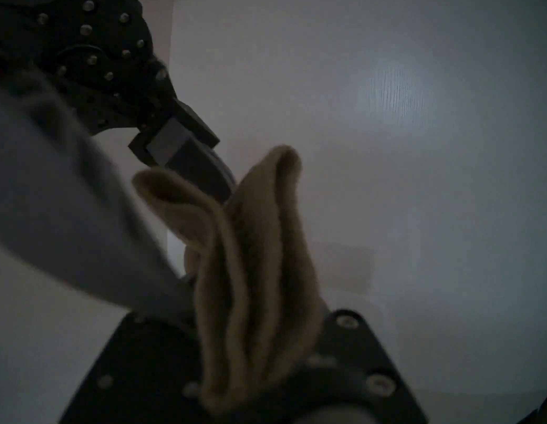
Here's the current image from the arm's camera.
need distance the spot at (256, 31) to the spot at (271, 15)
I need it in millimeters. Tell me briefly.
Straight line: 43 millimetres.
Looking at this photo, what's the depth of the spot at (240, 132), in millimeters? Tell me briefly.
It's 524 millimetres away.
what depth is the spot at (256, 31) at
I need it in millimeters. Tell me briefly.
Close to 477 millimetres.
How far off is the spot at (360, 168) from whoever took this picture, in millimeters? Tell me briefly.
I'd estimate 450 millimetres.
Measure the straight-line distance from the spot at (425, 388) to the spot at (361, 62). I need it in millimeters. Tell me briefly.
Somewhere around 618 millimetres.
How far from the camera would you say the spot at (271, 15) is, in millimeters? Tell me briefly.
Maybe 461 millimetres.
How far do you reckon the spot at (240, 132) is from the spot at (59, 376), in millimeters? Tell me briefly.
It's about 606 millimetres.
